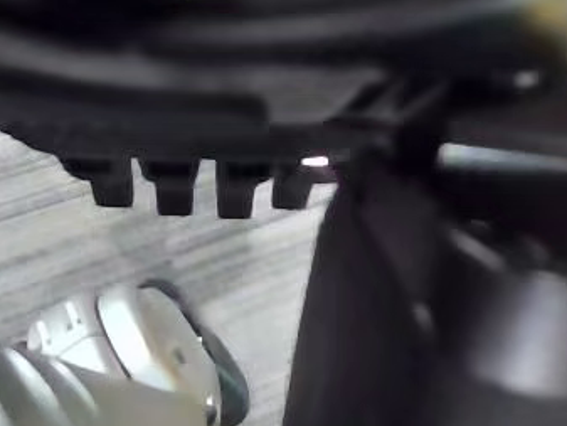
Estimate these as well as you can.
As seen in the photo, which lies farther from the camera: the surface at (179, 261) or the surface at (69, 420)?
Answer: the surface at (179, 261)
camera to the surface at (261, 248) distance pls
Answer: around 24.5 inches
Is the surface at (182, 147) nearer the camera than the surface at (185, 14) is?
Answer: no
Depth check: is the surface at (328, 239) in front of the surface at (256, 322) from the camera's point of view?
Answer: yes
